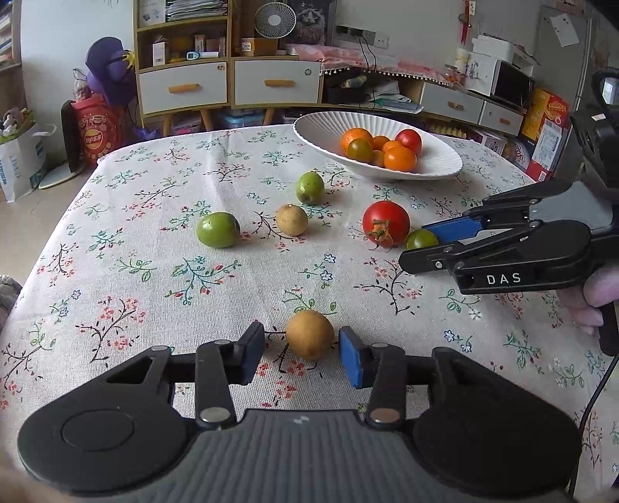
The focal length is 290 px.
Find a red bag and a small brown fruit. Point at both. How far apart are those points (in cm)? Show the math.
Red bag: pixel (93, 132), depth ≈ 91.0 cm
Small brown fruit: pixel (310, 335), depth ≈ 14.4 cm
Gap across the image ≈ 109.1 cm
Depth gap = 91.0 − 14.4 = 76.6 cm
Straight-line distance = √(gap across the image² + depth gap²) = √(109.1² + 76.6²) = 133.3 cm
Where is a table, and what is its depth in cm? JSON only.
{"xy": [116, 271], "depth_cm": 18.8}
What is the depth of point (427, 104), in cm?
119.4
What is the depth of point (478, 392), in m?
0.061
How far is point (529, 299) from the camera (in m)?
0.197
